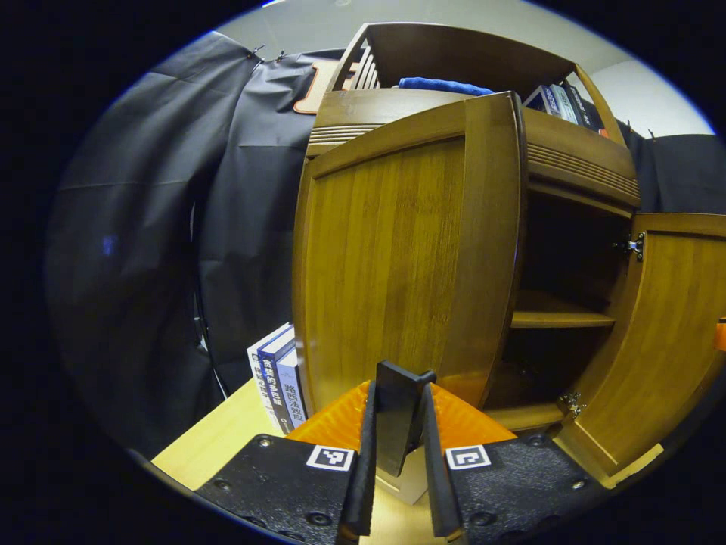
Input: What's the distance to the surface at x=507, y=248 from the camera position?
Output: 3.5 in.
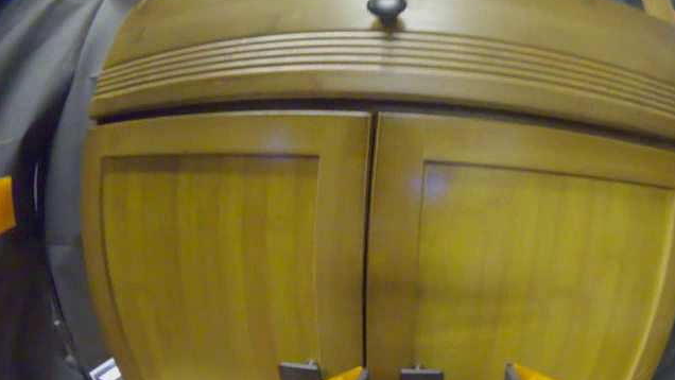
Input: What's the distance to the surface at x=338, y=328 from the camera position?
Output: 8.3 in.
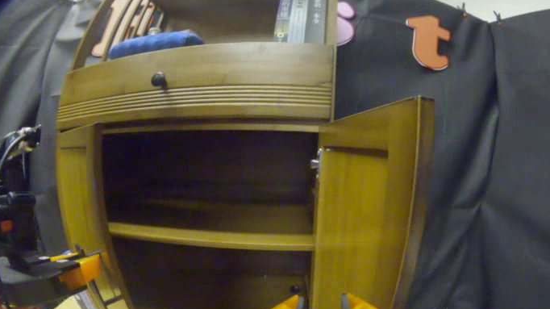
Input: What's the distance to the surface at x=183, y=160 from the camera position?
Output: 28.6 in.
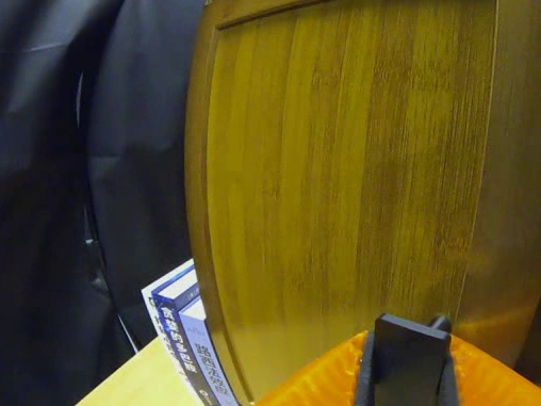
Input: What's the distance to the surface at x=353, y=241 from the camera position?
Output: 5.1 in.
